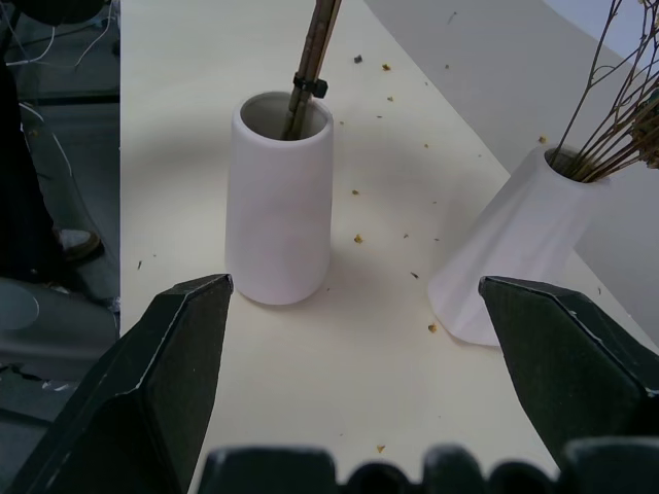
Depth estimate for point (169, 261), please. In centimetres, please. 32.1
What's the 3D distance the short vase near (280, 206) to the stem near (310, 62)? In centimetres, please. 7.9
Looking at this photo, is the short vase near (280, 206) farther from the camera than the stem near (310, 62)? yes
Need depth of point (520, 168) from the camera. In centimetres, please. 23.3
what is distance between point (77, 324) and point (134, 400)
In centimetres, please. 51.4
